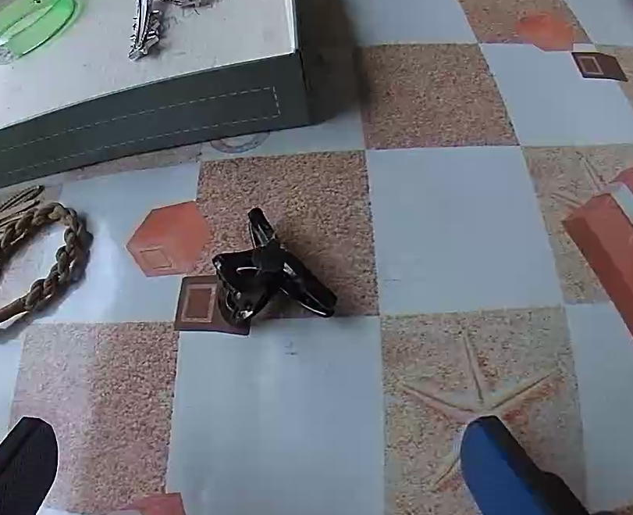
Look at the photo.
Given pixel (526, 50) and pixel (62, 392), the farther one from the lens is pixel (526, 50).
With pixel (377, 209) set to zero depth, pixel (112, 46) sits at 6.3 centimeters.
Pixel (560, 509) is at a depth of 7.1 centimeters.
By my estimate, pixel (366, 148) is 18.0 centimeters from the camera.
Pixel (157, 157) sits 18.9 centimeters from the camera.
The distance from pixel (560, 509) to pixel (62, 392) is 15.1 centimeters.
